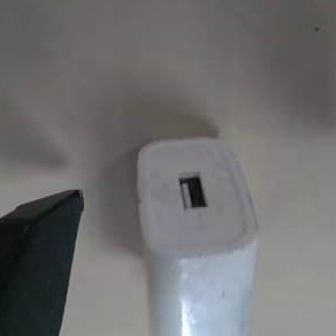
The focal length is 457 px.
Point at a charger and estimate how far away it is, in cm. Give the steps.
Location: (197, 252)
Edges: (147, 264), (256, 252)
Size in pixels = sqrt((256 - 147)^2 + (264 - 252)^2) = 110 px
Physical size: about 2.3 cm
Distance from the camera = focal length * physical size / size in pixels = 457 * 2.3 / 110 = 9.6 cm
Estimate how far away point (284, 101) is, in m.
0.11
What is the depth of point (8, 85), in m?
0.10
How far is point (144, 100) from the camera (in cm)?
10.5
